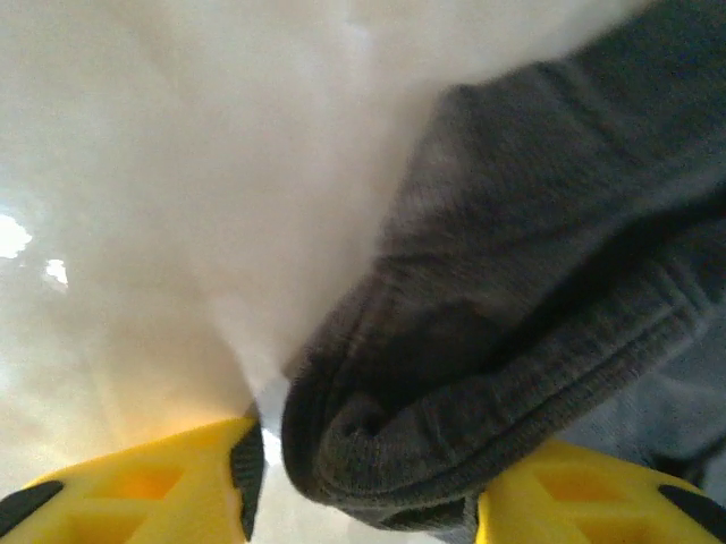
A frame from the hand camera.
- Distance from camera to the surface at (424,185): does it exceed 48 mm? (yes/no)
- Yes
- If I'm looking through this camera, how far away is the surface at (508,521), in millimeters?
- About 62 mm
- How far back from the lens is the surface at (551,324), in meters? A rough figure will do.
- About 0.08 m
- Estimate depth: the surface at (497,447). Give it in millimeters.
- About 73 mm
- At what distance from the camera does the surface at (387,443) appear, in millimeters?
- About 74 mm
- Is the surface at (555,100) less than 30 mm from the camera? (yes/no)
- No
